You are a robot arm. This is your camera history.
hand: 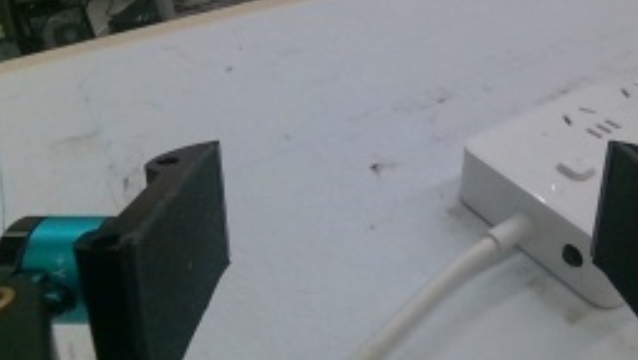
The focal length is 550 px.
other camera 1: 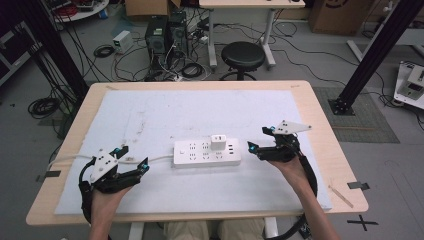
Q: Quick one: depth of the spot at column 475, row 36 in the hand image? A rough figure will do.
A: 0.39 m
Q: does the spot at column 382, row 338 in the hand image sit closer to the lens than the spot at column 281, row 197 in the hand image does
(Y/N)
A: Y
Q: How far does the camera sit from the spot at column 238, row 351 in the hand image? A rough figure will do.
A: 0.20 m
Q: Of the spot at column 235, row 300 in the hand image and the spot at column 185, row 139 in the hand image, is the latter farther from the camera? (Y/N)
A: Y
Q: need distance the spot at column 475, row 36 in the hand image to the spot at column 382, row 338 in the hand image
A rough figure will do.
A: 0.27 m
